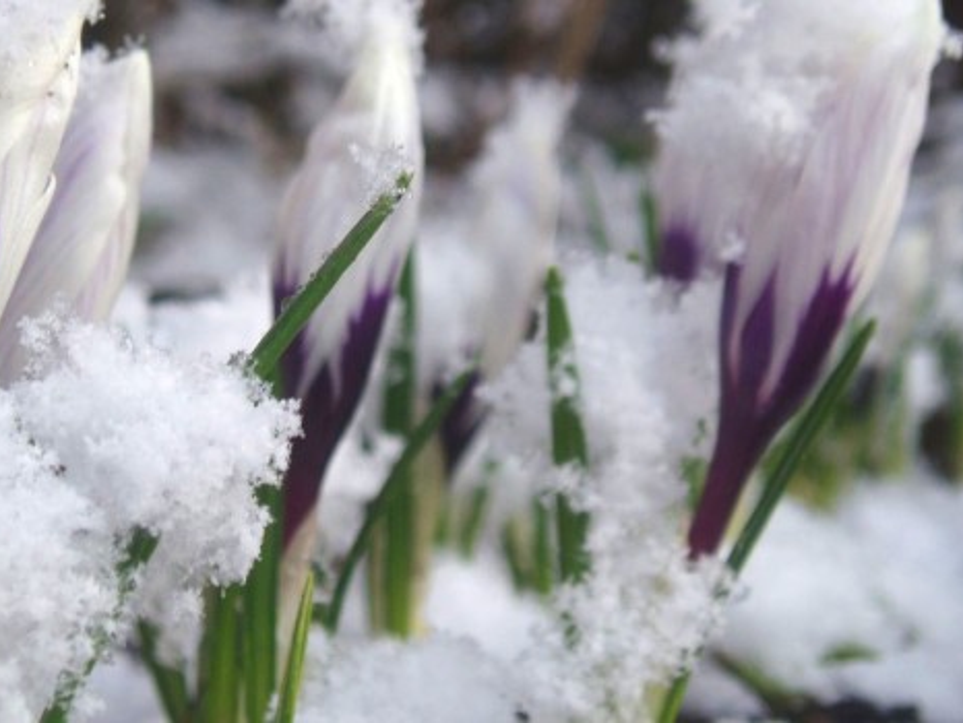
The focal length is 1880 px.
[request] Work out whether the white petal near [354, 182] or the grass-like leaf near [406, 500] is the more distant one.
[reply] The grass-like leaf
